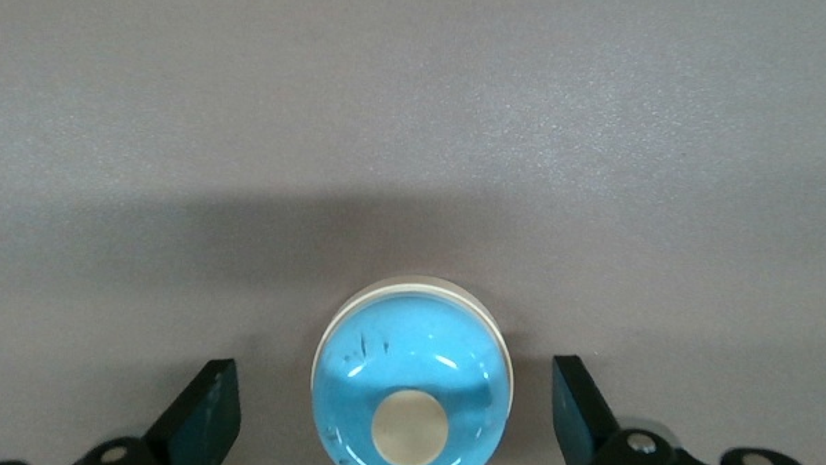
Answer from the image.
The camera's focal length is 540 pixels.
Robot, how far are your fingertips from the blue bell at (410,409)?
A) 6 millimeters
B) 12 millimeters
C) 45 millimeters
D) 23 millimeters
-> D) 23 millimeters
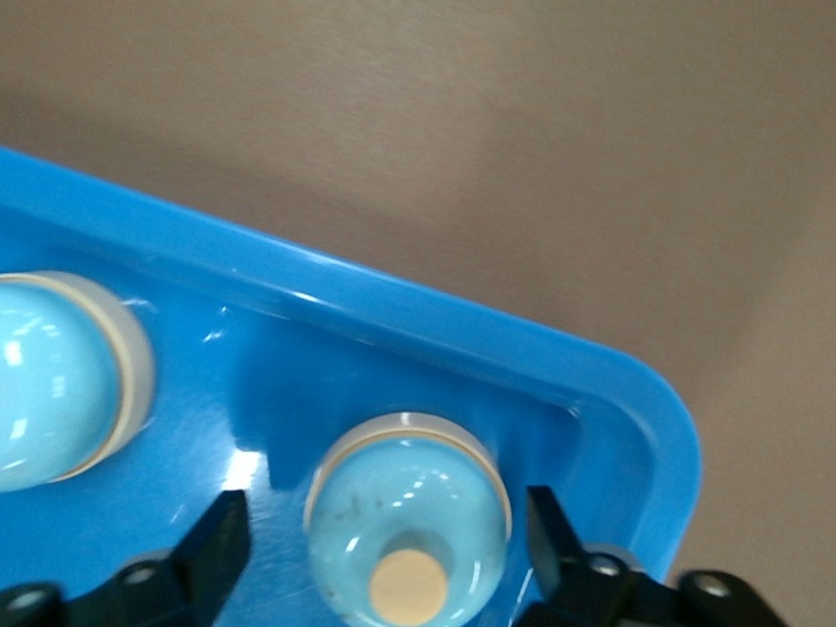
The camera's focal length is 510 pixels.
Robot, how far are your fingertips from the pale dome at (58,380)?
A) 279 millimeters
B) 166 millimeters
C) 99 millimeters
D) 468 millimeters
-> C) 99 millimeters
